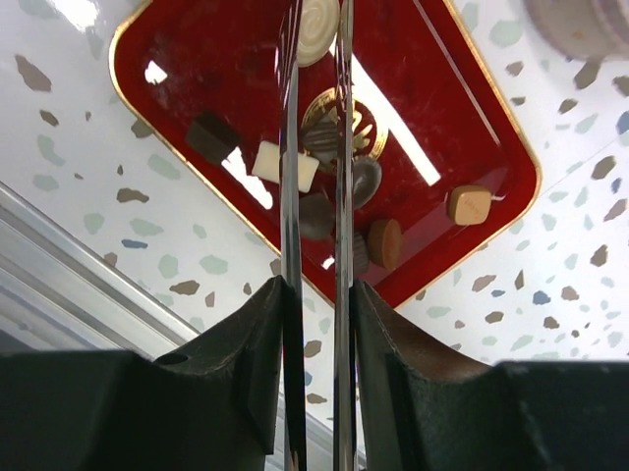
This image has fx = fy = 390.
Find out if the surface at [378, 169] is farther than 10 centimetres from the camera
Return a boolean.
True
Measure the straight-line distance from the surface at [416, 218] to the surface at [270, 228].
They're about 10.3 centimetres apart.
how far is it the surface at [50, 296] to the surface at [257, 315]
23.3 centimetres
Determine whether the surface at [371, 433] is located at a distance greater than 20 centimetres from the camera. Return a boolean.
False
